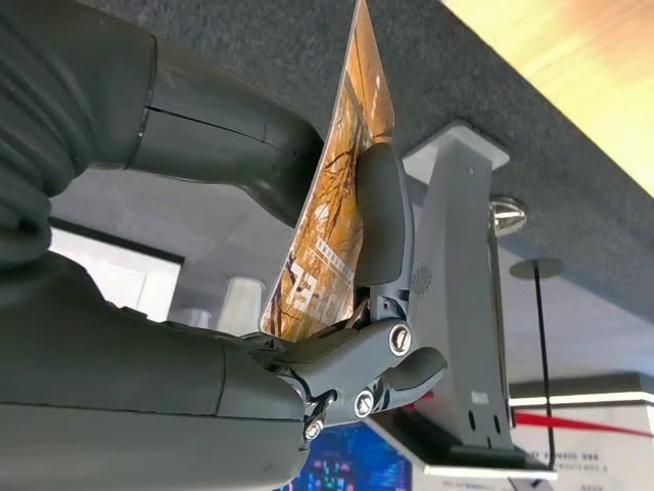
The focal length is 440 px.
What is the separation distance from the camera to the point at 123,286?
251.5 centimetres

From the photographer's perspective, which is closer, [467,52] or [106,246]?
[467,52]

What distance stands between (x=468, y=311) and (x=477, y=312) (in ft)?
0.119

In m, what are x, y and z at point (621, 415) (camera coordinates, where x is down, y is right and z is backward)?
(1.838, 3.180, -4.501)

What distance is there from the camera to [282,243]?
240.3cm

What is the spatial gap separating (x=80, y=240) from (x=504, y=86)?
2232mm

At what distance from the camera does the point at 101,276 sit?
8.096 ft

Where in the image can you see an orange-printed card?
(335, 195)

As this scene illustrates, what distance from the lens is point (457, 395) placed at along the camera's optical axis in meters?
1.117

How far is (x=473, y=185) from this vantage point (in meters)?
1.458

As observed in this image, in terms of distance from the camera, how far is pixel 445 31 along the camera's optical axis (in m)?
1.146

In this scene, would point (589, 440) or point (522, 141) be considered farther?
point (589, 440)

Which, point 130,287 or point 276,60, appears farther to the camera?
point 130,287

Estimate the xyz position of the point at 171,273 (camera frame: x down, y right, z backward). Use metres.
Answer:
(0.167, -0.917, -2.654)

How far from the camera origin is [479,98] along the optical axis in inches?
53.04

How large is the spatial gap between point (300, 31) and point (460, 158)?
648mm

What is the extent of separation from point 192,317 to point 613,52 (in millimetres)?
3660

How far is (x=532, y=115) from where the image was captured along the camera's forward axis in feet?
4.547
